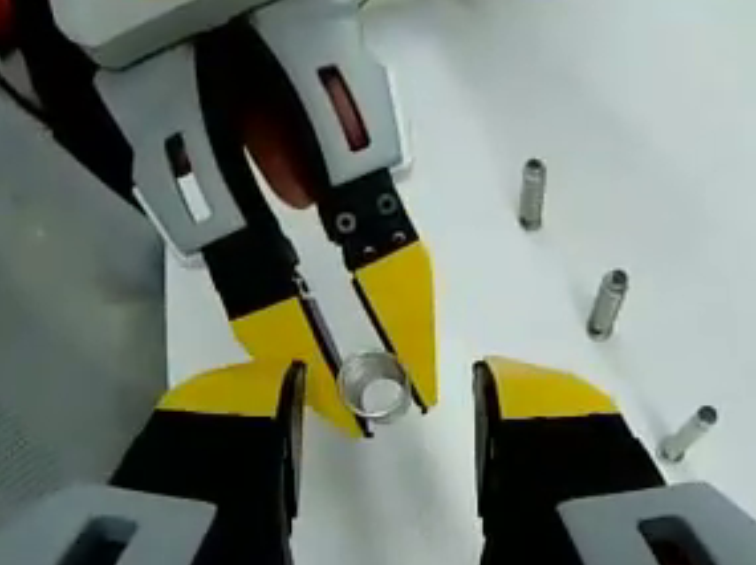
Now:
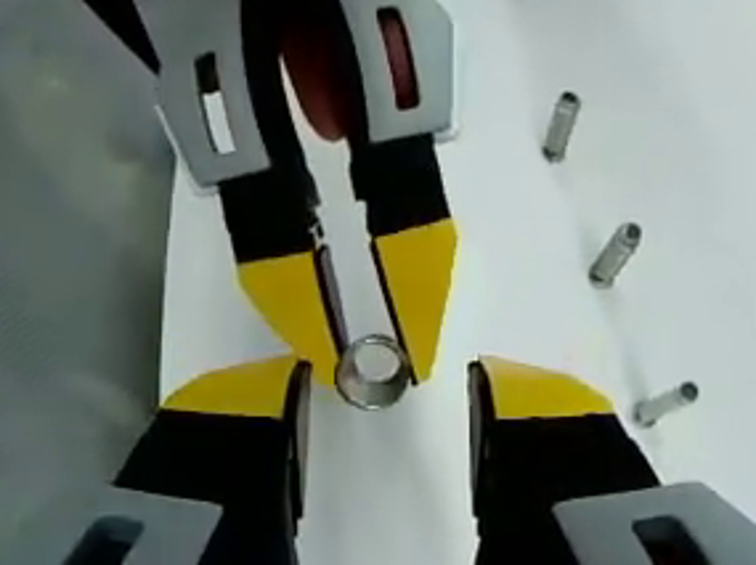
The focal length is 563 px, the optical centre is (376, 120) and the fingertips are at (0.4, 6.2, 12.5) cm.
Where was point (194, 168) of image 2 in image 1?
[178, 239]
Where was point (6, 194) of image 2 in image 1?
[3, 335]
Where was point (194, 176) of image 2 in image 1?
[179, 247]
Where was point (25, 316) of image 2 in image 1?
[33, 451]
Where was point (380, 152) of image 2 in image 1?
[343, 193]
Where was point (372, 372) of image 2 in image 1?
[375, 405]
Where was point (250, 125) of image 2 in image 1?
[222, 191]
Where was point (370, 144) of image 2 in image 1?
[332, 188]
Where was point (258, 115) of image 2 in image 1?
[228, 182]
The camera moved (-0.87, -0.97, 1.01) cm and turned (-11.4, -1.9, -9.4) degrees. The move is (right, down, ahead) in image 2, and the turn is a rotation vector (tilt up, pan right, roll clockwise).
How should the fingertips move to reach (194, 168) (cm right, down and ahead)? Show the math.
Match in image 1: (178, 239)
Lens distortion: too large to triangulate
Depth: about 13.9 cm
Right of the camera: about -4.7 cm
Down from the camera: about 1.2 cm
Offset = (right, down, depth) - fingertips = (-4.7, 1.2, 13.9) - (0.4, 6.2, 12.5) = (-5.1, -5.0, 1.4) cm
Would the fingertips close on that exact spot? no
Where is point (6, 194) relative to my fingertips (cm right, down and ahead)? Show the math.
Match in image 1: (3, 335)
Lens distortion: too large to triangulate
Depth: about 27.5 cm
Right of the camera: about -21.5 cm
Down from the camera: about 4.3 cm
Offset = (right, down, depth) - fingertips = (-21.5, 4.3, 27.5) - (0.4, 6.2, 12.5) = (-21.9, -1.9, 15.0) cm
Would the fingertips close on that exact spot? no
